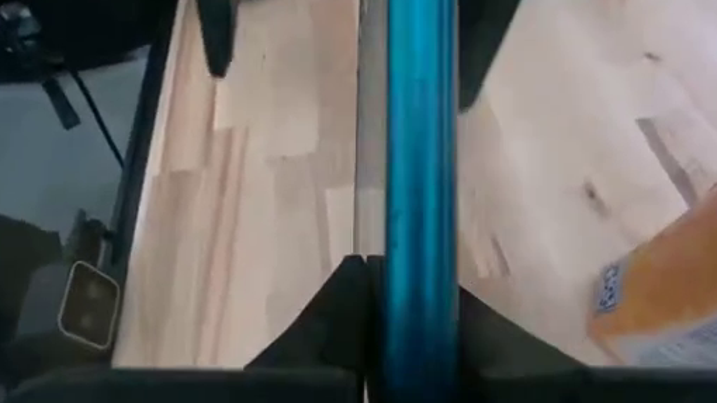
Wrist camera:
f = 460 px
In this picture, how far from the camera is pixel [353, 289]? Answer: Maybe 0.084m.
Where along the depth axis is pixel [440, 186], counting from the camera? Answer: Depth: 0.060m.
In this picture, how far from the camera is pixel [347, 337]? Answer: Depth: 0.066m.
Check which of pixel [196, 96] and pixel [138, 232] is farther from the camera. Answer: It would be pixel [196, 96].
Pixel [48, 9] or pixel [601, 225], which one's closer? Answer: It's pixel [601, 225].
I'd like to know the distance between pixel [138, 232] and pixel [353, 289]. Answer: The distance is about 0.274m.
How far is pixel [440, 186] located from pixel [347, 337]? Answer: I'd say 0.025m.
